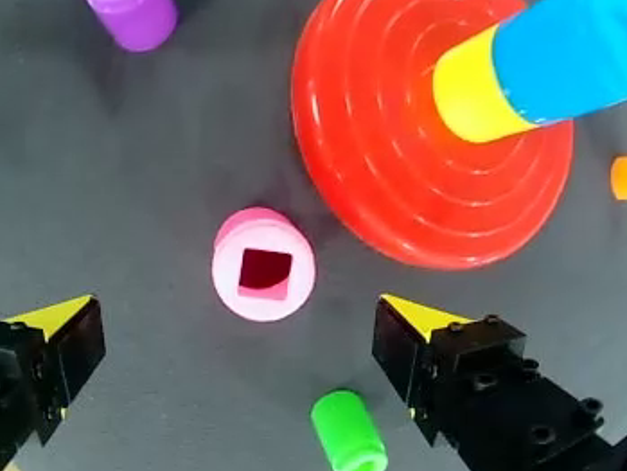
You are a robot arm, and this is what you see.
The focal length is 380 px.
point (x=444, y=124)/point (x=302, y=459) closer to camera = point (x=444, y=124)
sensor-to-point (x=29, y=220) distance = 15.4 cm
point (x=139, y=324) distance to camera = 17.1 cm
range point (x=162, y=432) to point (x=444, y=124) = 21.4 cm
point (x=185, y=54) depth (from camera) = 15.9 cm
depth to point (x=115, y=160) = 15.9 cm
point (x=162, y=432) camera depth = 18.1 cm
